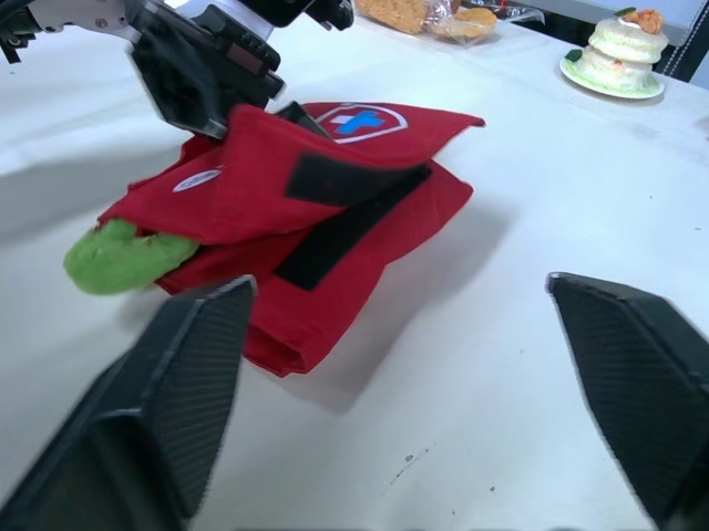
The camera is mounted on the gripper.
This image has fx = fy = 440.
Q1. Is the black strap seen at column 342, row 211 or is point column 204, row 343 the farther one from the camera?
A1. The black strap seen at column 342, row 211

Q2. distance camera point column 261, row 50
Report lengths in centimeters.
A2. 24.0 centimeters

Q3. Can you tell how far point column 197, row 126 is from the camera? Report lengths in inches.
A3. 8.5 inches

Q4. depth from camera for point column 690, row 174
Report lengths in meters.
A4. 0.402 meters

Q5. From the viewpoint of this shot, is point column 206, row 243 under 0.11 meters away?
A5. No

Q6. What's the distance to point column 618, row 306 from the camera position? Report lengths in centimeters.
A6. 7.5 centimeters

